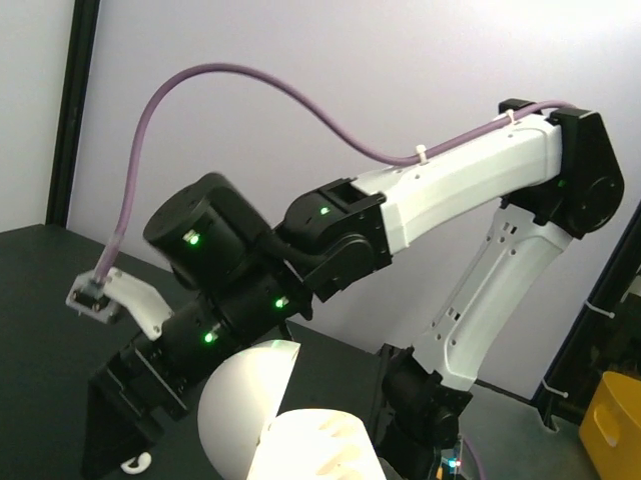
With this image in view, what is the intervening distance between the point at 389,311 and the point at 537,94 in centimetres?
42.9

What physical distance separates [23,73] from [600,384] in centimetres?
105.8

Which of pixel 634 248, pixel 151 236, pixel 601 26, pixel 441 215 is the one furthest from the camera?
pixel 634 248

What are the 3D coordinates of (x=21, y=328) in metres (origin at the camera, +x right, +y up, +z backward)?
(-0.382, -0.113, -0.546)

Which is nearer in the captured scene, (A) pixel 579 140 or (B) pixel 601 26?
(A) pixel 579 140

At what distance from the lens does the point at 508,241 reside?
419mm

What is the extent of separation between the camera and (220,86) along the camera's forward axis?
757mm

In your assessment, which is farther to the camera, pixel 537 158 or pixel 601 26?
pixel 601 26

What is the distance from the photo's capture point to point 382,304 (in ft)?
2.615

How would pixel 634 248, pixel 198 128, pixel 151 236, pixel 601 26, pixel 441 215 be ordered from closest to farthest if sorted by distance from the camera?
pixel 151 236 → pixel 441 215 → pixel 601 26 → pixel 634 248 → pixel 198 128

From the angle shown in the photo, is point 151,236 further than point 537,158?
No

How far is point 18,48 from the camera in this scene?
0.688 metres

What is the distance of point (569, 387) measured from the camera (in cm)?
74.6

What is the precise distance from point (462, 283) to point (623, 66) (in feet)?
1.495

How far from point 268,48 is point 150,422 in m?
0.615

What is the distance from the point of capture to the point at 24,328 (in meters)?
0.548

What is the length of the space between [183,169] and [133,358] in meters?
0.566

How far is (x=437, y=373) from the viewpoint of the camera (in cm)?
43.8

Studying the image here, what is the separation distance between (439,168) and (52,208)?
2.704ft

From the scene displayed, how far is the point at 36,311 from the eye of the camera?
1.925 ft

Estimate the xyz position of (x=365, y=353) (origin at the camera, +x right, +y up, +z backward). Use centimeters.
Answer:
(7.8, -20.0, -76.6)

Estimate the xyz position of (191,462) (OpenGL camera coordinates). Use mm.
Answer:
(-132, -229, -441)

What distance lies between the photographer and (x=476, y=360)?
442mm
